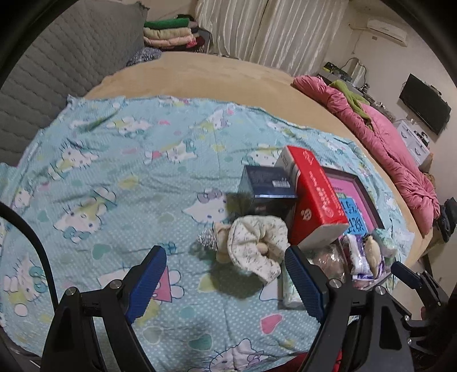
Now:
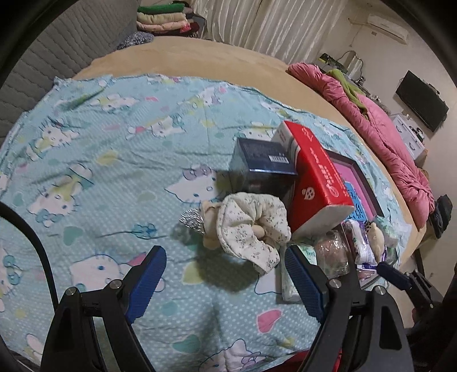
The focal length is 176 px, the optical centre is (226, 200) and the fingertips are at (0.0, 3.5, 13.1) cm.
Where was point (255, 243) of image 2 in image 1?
[259, 258]
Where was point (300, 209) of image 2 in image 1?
[299, 227]
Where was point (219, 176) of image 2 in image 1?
[229, 199]
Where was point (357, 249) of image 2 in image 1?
[353, 262]
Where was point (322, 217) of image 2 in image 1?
[317, 235]
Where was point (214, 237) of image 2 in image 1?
[225, 253]
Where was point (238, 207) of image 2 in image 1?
[245, 229]
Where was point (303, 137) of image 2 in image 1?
[304, 161]
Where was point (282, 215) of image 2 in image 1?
[283, 234]
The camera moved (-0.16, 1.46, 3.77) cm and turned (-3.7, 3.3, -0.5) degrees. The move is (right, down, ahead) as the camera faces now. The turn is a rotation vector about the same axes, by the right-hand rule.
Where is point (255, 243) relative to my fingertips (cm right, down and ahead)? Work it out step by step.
In image 1: (259, 258)
Lens distortion: small
Corrected for the turn = (259, 258) rotated by (3.7, -3.3, 0.5) degrees = (248, 245)
Parallax in x = 248 − 255 = -7 px, too small to triangulate
Depth by eye ≈ 16.6 cm
Right of the camera ≈ 2.8 cm
Down from the camera ≈ 4.2 cm
From the fingertips = (right, down, depth) − fingertips = (2.8, 4.2, 16.6) − (0.0, 3.5, 13.1) = (2.8, 0.7, 3.5) cm
If I closed now, would that point be between the fingertips? no
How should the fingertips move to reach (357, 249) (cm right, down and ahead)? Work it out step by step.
In image 1: (353, 262)
Lens distortion: large, but it mostly cancels out here
Corrected for the turn = (353, 262) rotated by (3.7, -3.3, 0.5) degrees = (335, 248)
Parallax in x = 335 − 357 = -22 px
Pixels from centre = 335 − 226 = 109 px
Depth = (focal length × move right − pixels from centre × move ahead) / parallax = (176 × (-0.16) − 109 × 3.77) / (-22) = (-28.16 − 410.93) / (-22) = -439.09 / (-22) = 20.0 cm
Right of the camera ≈ 19.4 cm
Down from the camera ≈ 7.4 cm
From the fingertips = (right, down, depth) − fingertips = (19.4, 7.4, 20.0) − (0.0, 3.5, 13.1) = (19.4, 3.9, 6.9) cm
If I closed now, would that point be between the fingertips? no
